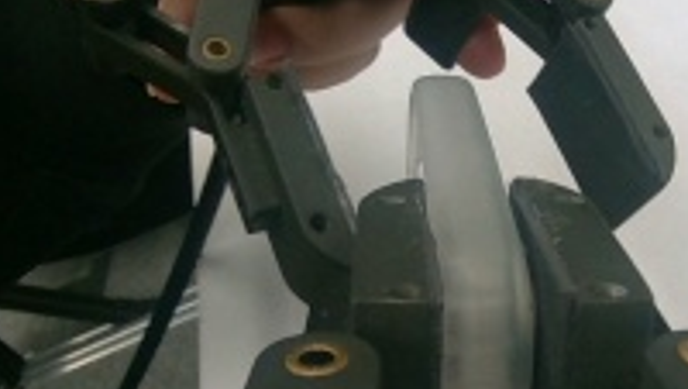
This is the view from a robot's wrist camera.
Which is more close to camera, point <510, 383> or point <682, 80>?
point <510, 383>
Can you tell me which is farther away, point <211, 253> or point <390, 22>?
point <211, 253>
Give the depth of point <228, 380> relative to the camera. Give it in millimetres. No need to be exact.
330
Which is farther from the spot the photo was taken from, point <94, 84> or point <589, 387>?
point <94, 84>
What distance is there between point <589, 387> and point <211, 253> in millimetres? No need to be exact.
341
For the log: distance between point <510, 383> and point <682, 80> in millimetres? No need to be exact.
311
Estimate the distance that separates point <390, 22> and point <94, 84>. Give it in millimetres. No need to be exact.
98
